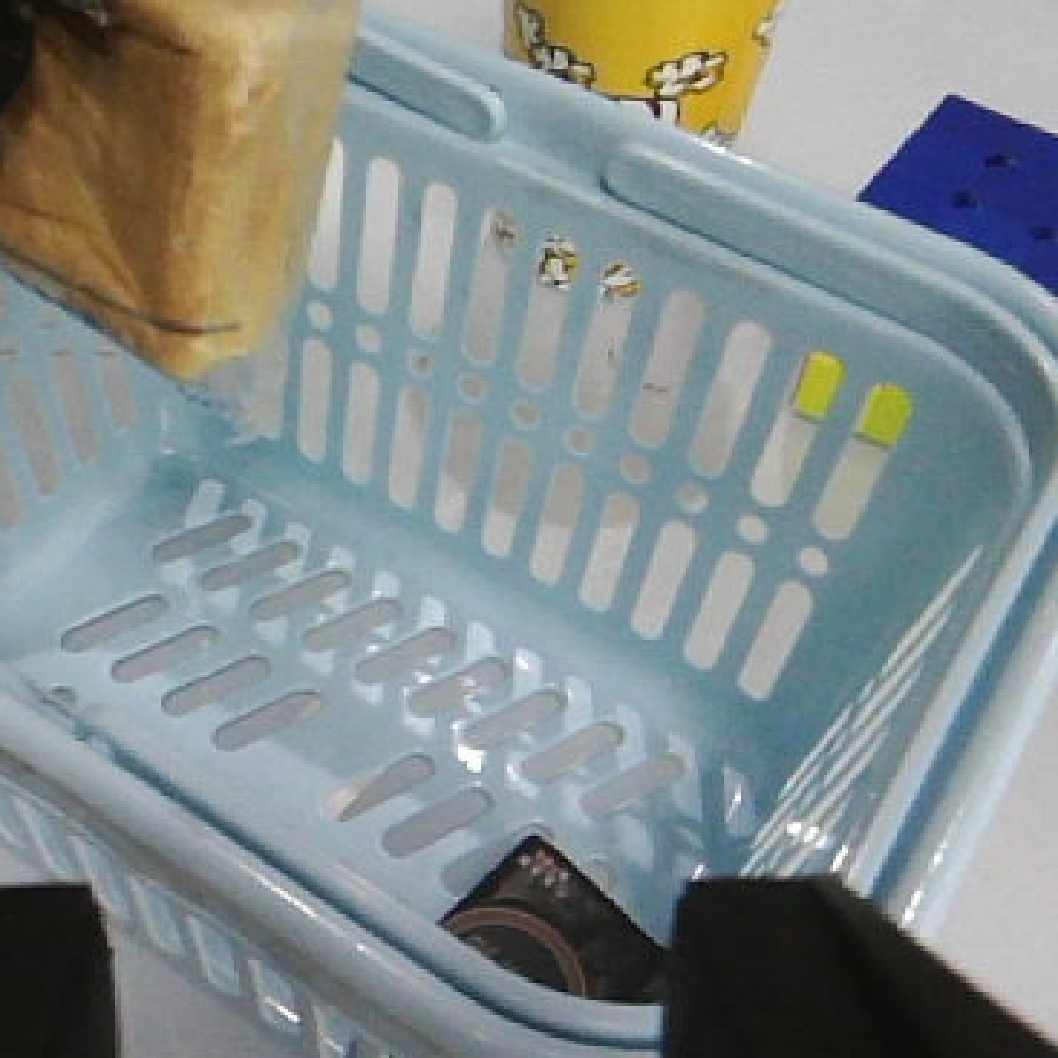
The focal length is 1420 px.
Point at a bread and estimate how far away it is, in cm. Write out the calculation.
Pixel: (145, 177)
Opposite edges: (39, 21), (312, 214)
Span in the image = √((312 - 39)² + (214 - 21)²) = 334 px
Real span ≈ 6.1 cm
Distance from the camera = focal length · real span / span in the image = 1420 · 6.1 / 334 = 25.9 cm
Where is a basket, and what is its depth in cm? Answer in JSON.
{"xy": [664, 523], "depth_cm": 42.1}
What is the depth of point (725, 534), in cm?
41.0
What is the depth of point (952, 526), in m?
0.345
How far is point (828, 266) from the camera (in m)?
0.343
